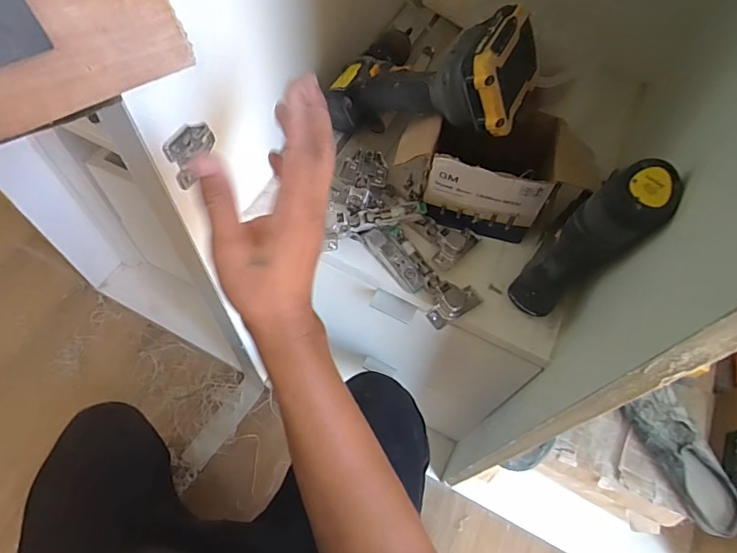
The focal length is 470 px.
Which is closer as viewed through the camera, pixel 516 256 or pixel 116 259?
pixel 516 256

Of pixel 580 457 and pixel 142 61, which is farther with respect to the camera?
pixel 580 457

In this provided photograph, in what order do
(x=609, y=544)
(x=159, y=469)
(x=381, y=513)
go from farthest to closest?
(x=609, y=544), (x=159, y=469), (x=381, y=513)

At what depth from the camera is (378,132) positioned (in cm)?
56.5

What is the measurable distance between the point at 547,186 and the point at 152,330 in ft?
2.643

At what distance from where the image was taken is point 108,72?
272 mm

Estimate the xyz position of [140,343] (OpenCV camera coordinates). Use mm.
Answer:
(-449, 132, 920)

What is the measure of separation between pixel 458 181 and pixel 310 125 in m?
0.206

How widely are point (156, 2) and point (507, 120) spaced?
0.990 ft

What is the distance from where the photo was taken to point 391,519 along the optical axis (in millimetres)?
330

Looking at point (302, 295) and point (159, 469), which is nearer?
point (302, 295)

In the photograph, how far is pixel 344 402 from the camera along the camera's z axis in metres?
0.342

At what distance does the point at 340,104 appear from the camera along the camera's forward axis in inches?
20.12

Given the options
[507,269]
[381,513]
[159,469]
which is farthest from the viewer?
[159,469]

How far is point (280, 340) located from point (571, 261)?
10.74 inches

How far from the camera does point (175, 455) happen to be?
0.819m

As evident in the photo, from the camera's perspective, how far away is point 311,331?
33.6 centimetres

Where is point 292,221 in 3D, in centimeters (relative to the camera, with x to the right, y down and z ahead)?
(-4.8, -3.5, 29.9)

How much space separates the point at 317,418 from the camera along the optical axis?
1.064 feet

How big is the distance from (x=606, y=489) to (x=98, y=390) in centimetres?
88.2

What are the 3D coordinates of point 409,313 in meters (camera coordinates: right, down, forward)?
(0.045, 0.041, 0.509)

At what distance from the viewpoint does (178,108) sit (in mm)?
371

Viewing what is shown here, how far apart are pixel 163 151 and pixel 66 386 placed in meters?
0.694
